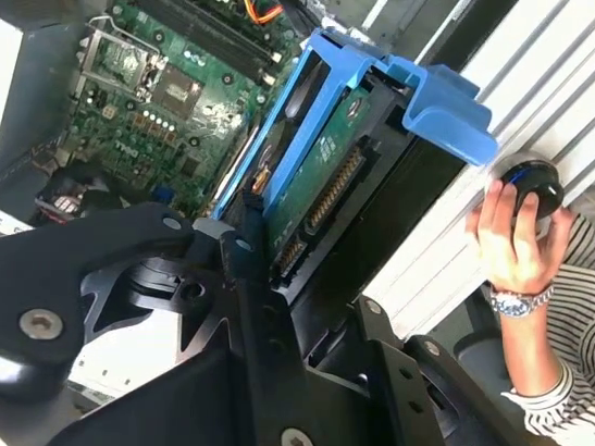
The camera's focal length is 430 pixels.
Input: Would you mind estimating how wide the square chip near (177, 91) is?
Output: ~1.6 in.
